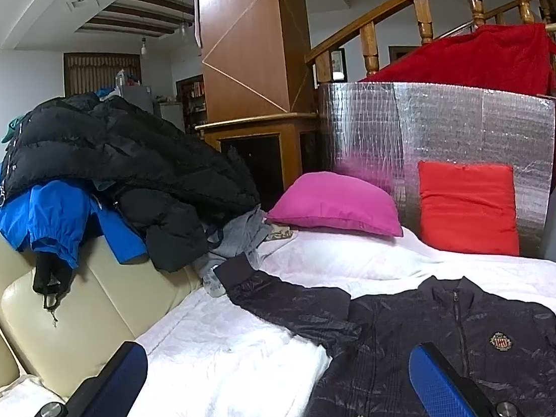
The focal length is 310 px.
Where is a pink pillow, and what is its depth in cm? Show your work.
Location: (323, 198)
Edges: (282, 195), (396, 208)
Size in the image = √((396 − 282)² + (208 − 195)²) = 115 px
Actual size ≈ 35.2 cm
Depth = focal length × actual size ÷ size in the image = 310 × 35.2 ÷ 115 = 94.9 cm
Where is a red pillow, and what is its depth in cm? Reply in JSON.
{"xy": [466, 203], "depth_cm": 95.5}
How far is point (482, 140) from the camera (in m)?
0.94
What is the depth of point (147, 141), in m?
0.67
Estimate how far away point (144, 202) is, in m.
0.65
